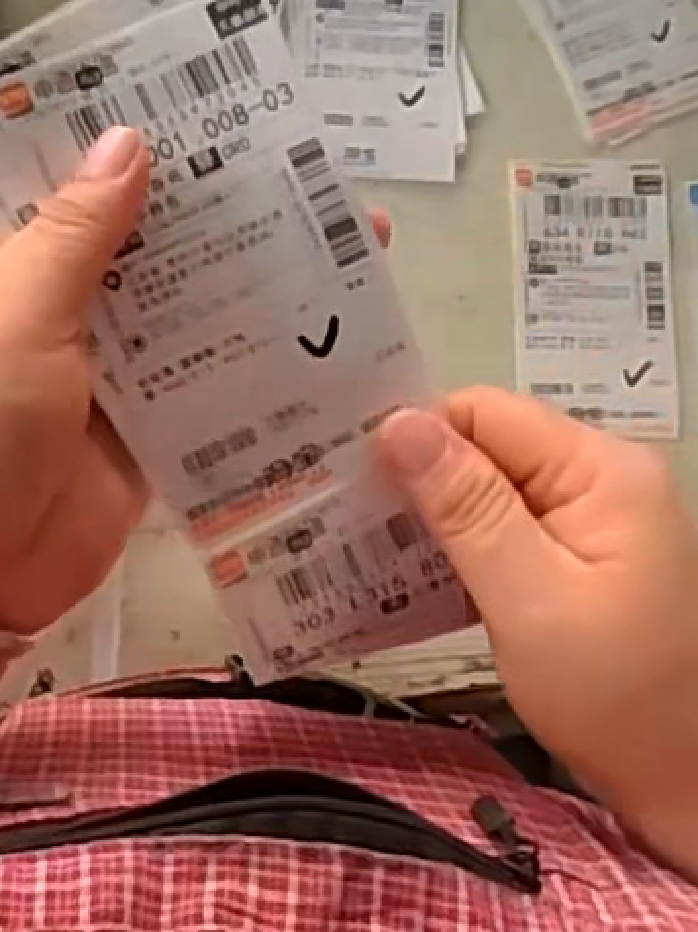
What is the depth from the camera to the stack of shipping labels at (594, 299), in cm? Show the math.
Opposite edges: (589, 159), (598, 426)
True size across the line of sight: about 12.8 cm
Apparent size = sqrt((598 - 589)^2 + (426 - 159)^2) = 267 px
Focal length: about 1110 px
Distance = focal length * true size / apparent size = 1110 * 12.8 / 267 = 53.2 cm
